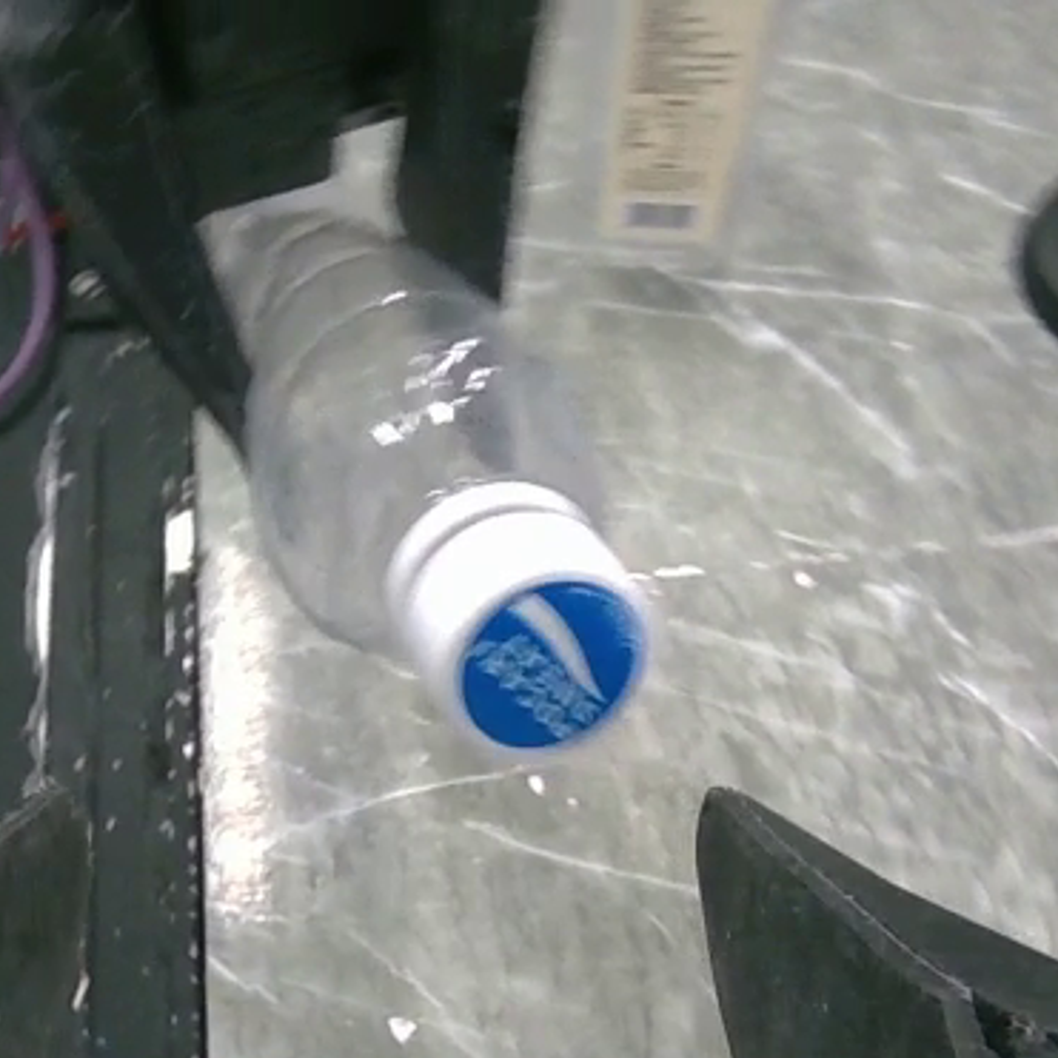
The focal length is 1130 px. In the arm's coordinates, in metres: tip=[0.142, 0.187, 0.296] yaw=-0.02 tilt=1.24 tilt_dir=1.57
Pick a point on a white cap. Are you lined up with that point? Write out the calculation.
White cap: at (517, 611)
Going straight down, the gripper lands at: (465, 1004)
Gap right in the picture ≈ 0.018 m
Gap up in the picture ≈ 0.021 m
Picture right, in the arm's axes = (cos(yaw), sin(yaw)) = (cos(-0.02), sin(-0.02)) = (1.000, -0.020)
Picture up, in the arm's axes = (-sin(yaw), cos(yaw)) = (0.020, 1.000)
Move = gap right × picture right + gap up × picture up = 0.018 × (1.000, -0.020) + 0.021 × (0.020, 1.000) = (0.018, 0.021) m
Target = tip + move = (0.142, 0.187) + (0.018, 0.021) = (0.160, 0.208) m
Length of the move = √(0.018² + 0.021²) = 0.028 m
Lined up (within 0.02 m)? 0.028 ≥ 0.02, so no
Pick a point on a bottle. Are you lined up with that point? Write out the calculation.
Bottle: at (423, 477)
Going straight down, the gripper lands at: (465, 1004)
Gap right in the picture ≈ 0.005 m (as if seen from straight overhead; perspective puts the point's pixel left of the landing spot)
Gap up in the picture ≈ 0.051 m
Picture right, in the arm's axes = (cos(yaw), sin(yaw)) = (cos(-0.02), sin(-0.02)) = (1.000, -0.020)
Picture up, in the arm's axes = (-sin(yaw), cos(yaw)) = (0.020, 1.000)
Move = gap right × picture right + gap up × picture up = 0.005 × (1.000, -0.020) + 0.051 × (0.020, 1.000) = (0.006, 0.051) m
Target = tip + move = (0.142, 0.187) + (0.006, 0.051) = (0.148, 0.238) m
Length of the move = √(0.006² + 0.051²) = 0.051 m
Lined up (within 0.02 m)? 0.051 ≥ 0.02, so no
